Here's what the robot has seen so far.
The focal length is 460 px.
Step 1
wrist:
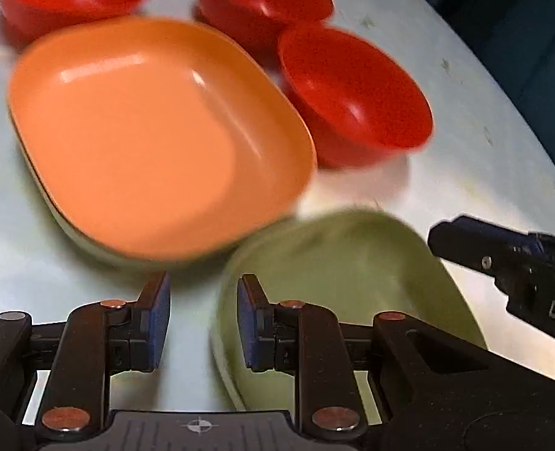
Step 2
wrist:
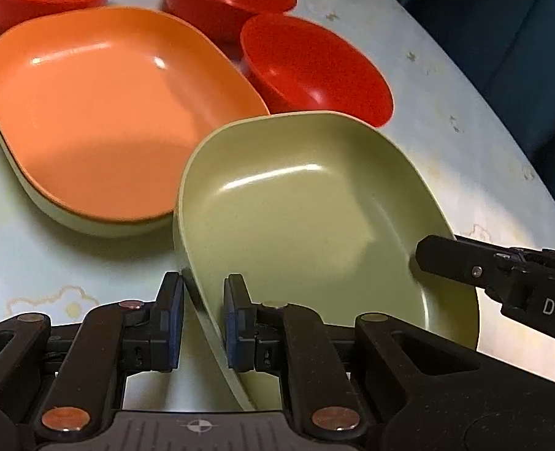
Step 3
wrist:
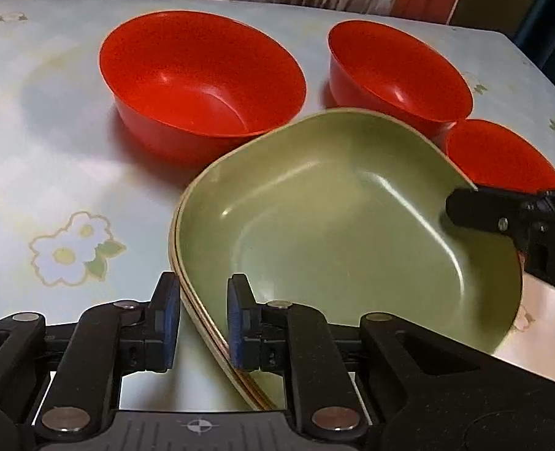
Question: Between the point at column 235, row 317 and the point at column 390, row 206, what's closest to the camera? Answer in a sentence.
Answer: Between the point at column 235, row 317 and the point at column 390, row 206, the one closer to the camera is the point at column 235, row 317.

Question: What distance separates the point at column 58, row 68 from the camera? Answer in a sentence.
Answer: From the viewpoint of this photo, the point at column 58, row 68 is 25.5 cm away.

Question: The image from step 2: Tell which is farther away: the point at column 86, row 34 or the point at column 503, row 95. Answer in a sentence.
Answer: Of the point at column 86, row 34 and the point at column 503, row 95, the one with the larger depth is the point at column 503, row 95.

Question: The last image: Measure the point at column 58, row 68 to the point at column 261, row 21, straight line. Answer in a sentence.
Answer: distance from the point at column 58, row 68 to the point at column 261, row 21 is roughly 18.7 cm

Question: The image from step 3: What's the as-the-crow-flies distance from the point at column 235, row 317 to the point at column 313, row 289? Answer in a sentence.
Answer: The real-world distance between the point at column 235, row 317 and the point at column 313, row 289 is approximately 8.2 cm.

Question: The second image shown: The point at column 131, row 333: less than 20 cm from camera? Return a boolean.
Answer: True

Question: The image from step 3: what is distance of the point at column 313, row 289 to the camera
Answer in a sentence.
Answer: Measured from the camera, the point at column 313, row 289 is 19.2 cm away.

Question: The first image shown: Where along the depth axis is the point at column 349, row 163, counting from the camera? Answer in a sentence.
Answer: In camera coordinates, the point at column 349, row 163 has a depth of 26.7 cm.

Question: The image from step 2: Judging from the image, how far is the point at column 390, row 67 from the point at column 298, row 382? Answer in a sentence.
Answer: The real-world distance between the point at column 390, row 67 and the point at column 298, row 382 is approximately 41.7 cm.

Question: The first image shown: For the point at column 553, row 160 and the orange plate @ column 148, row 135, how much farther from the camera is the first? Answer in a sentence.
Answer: The depth offset of the point at column 553, row 160 relative to the orange plate @ column 148, row 135 is 24.6 cm.

